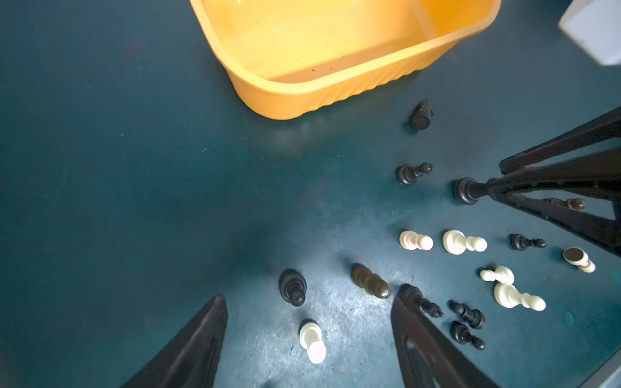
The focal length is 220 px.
In camera coordinates, the spot at (278, 116) has a depth of eighteen centimetres.
The estimated depth of the spot at (382, 340) from the camera is eighteen centimetres.
From the lens, the black pawn at (293, 288) is about fifteen centimetres away.
Comparing the spot at (537, 127) and the spot at (128, 257), the more distant object is the spot at (537, 127).
Of the pair the spot at (337, 61) and the spot at (483, 69), the one farther out is the spot at (483, 69).
The direct distance between the black pawn at (293, 288) and the spot at (426, 144) works out to eighteen centimetres.
